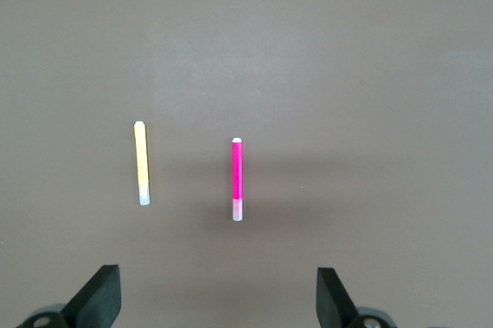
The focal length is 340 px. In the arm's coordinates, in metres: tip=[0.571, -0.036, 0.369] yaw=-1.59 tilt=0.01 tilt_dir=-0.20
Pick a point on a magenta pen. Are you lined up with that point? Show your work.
Magenta pen: pixel (238, 179)
Where the gripper would land: (234, 165)
Error right in the picture ≈ 0.006 m
Error up in the picture ≈ -0.021 m
Picture right, in the arm's axes = (cos(yaw), sin(yaw)) = (cos(-1.59), sin(-1.59)) = (-0.019, -1.000)
Picture up, in the arm's axes = (-sin(yaw), cos(yaw)) = (1.000, -0.019)
Move = error right × picture right + error up × picture up = 0.006 × (-0.019, -1.000) + (-0.021) × (1.000, -0.019) = (-0.021, -0.006) m
Target = tip + move = (0.571, -0.036) + (-0.021, -0.006) = (0.550, -0.042) m
Length of the move = √((-0.021)² + (-0.006)²) = 0.022 m
Lined up (within 0.02 m)? 0.022 ≥ 0.02, so no
